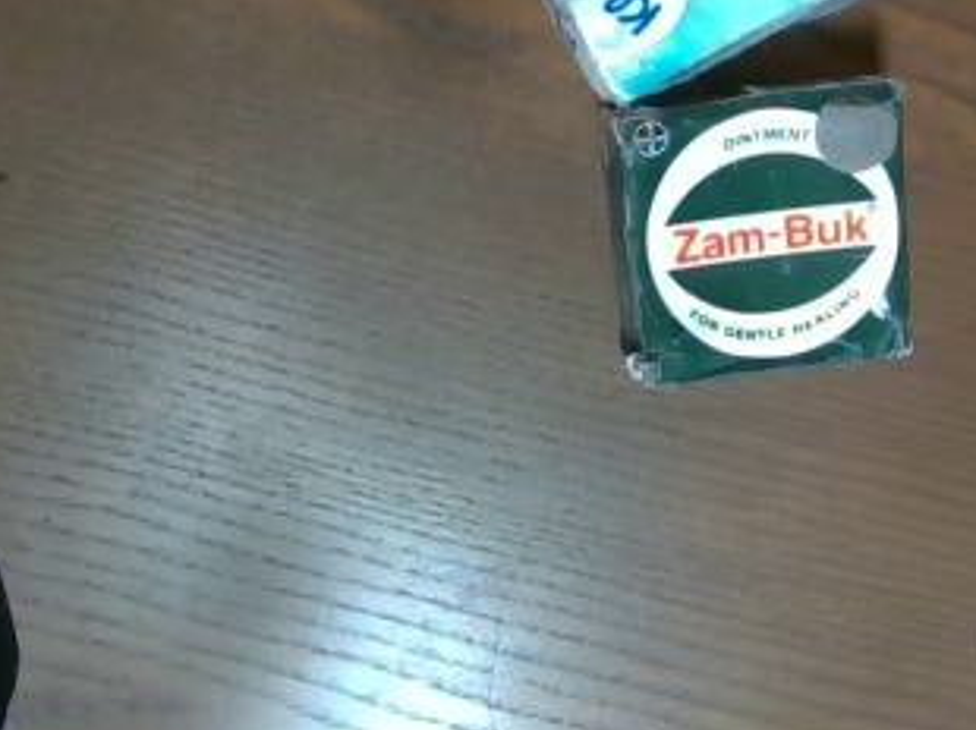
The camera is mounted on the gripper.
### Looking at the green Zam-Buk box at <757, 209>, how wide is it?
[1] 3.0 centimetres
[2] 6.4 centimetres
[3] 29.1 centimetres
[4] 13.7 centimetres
[2] 6.4 centimetres

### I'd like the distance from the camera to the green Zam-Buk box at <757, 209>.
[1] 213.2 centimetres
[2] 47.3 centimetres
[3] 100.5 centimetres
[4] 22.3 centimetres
[4] 22.3 centimetres

